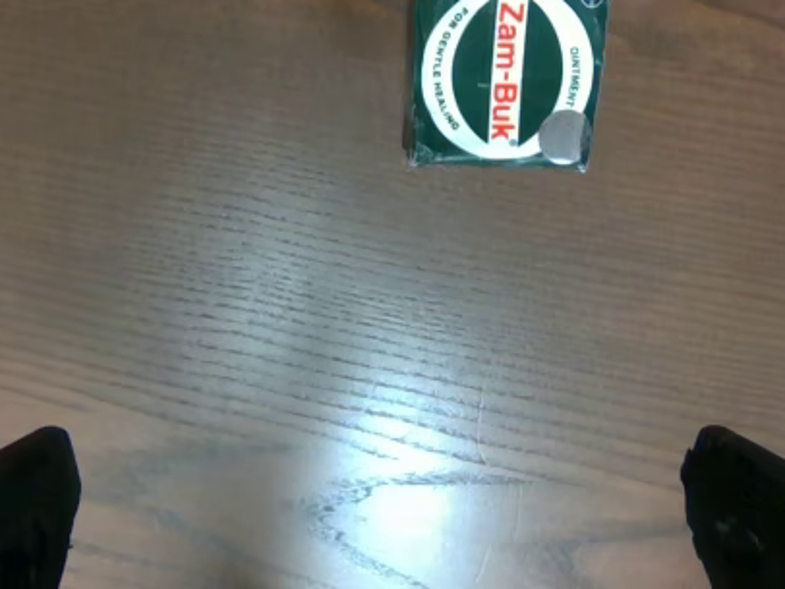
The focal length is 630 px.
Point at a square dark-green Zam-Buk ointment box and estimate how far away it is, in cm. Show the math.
Pixel: (509, 41)
Opposite edges: (415, 62), (600, 73)
Span in pixels = √((600 − 415)² + (73 − 62)²) = 185 px
Actual span ≈ 5.9 cm
Distance = focal length × actual span ÷ span in pixels = 630 × 5.9 ÷ 185 = 20.1 cm
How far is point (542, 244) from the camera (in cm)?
24.2
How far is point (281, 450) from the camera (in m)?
0.271
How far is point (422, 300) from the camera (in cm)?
25.0
